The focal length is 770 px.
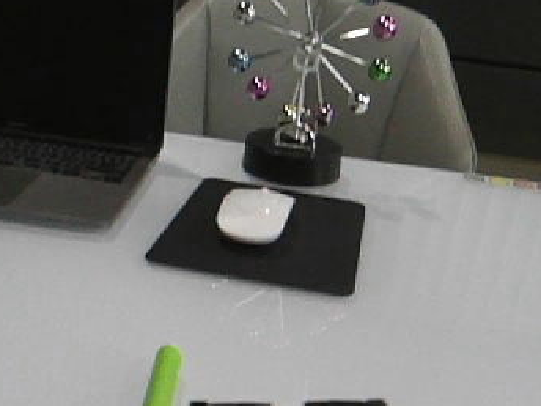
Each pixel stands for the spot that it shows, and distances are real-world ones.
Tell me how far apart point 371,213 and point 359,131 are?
1.028 feet

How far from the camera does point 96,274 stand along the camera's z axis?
1.851ft

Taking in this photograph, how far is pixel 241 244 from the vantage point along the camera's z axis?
641 mm

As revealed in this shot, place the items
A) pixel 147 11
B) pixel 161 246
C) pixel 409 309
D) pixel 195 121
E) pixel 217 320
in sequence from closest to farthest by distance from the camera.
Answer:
pixel 217 320, pixel 409 309, pixel 161 246, pixel 147 11, pixel 195 121

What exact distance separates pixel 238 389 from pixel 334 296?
5.86 inches

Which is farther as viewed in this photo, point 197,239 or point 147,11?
point 147,11

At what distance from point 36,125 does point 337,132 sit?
15.86 inches

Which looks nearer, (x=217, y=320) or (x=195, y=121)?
(x=217, y=320)

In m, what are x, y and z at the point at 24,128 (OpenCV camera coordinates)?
(-0.258, -0.078, 0.823)

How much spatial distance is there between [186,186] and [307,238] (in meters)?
0.151

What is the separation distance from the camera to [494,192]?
0.856 meters

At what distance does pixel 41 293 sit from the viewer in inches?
20.88

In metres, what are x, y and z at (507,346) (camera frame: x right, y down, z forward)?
(0.166, 0.101, 0.537)

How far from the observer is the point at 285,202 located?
26.96 inches

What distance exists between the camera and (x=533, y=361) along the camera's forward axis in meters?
0.523

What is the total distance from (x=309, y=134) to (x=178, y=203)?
0.178 m

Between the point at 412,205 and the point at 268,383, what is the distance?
0.373 m

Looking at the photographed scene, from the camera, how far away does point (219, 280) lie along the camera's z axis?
579 mm

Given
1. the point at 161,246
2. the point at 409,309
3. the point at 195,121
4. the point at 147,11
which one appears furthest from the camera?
the point at 195,121

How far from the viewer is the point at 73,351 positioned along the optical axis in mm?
469

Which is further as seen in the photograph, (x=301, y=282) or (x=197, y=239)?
(x=197, y=239)

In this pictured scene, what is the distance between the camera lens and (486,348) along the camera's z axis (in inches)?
20.92

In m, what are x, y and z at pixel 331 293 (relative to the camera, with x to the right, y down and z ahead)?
(0.046, 0.068, 0.579)
